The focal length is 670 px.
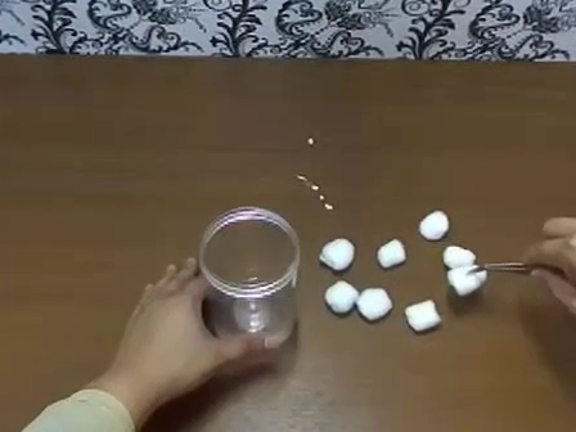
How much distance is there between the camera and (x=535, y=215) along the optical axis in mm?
731

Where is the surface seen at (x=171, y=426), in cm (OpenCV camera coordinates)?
(-10.0, 17.8, 57.7)

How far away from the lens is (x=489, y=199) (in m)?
0.744

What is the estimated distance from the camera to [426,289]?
25.76 inches

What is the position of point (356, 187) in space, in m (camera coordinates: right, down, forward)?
(0.076, -0.031, 0.748)

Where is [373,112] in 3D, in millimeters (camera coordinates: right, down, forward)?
(108, -130, 842)

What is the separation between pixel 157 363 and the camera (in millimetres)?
522

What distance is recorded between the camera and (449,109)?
2.767ft

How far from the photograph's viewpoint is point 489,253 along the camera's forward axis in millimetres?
680

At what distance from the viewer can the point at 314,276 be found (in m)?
0.663

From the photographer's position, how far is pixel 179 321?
0.554m

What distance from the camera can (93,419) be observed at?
0.465m
